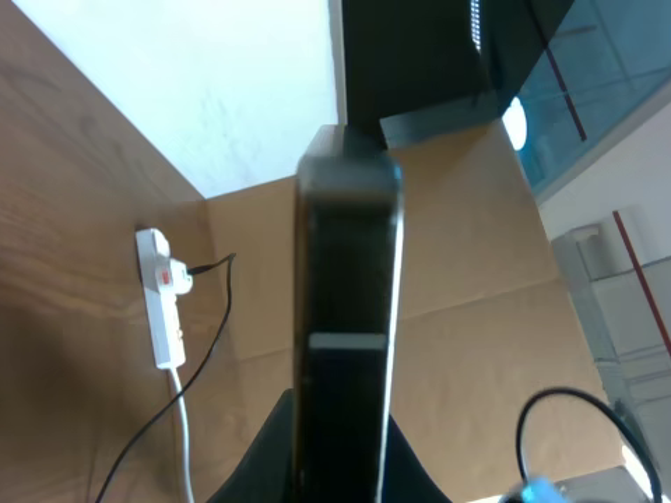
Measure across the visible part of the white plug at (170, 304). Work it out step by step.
Real size ~ 20.0 cm
Edges: (159, 231), (180, 364)
Size in pixels = sqrt((180 - 159)**2 + (364 - 231)**2) = 135 px
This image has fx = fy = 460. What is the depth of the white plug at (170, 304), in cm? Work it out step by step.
Distance = focal length * real size / size in pixels = 460 * 20.0 / 135 = 68.1 cm
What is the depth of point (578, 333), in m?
1.002
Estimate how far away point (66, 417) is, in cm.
41.9
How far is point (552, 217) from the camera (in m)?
2.674
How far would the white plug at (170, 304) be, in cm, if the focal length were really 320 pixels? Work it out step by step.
Distance = focal length * real size / size in pixels = 320 * 20.0 / 135 = 47.4 cm
